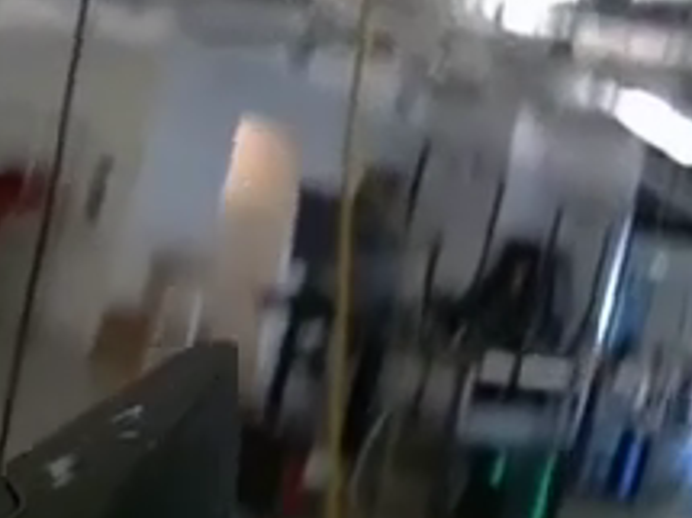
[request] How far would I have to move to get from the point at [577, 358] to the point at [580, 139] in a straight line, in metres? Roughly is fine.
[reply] approx 1.1 meters
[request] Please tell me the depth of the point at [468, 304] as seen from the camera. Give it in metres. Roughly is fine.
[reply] I'd estimate 5.2 meters.
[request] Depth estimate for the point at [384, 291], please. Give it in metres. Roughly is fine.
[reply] Around 5.2 meters.
